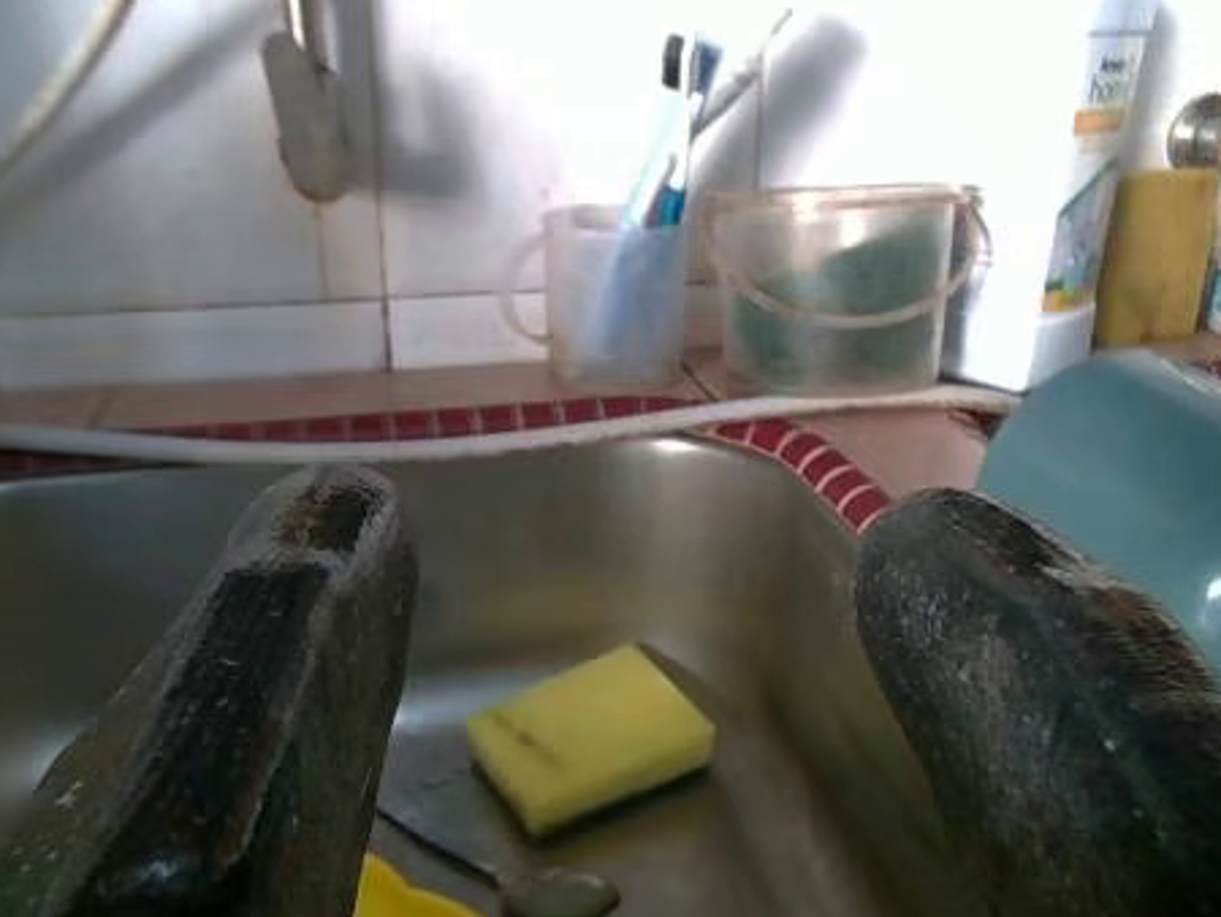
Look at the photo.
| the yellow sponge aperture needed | 65 mm |
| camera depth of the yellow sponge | 479 mm |
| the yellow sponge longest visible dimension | 93 mm |
